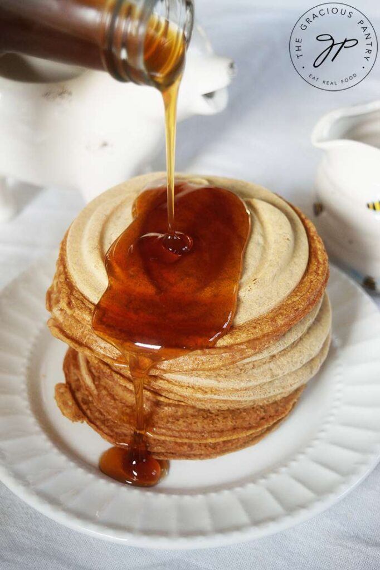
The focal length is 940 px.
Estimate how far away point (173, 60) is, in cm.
39.5
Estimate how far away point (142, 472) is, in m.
0.409
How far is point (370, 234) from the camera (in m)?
0.494
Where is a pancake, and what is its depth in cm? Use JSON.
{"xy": [213, 374], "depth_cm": 39.0}
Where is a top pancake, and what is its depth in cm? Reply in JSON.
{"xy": [261, 284], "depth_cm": 39.9}
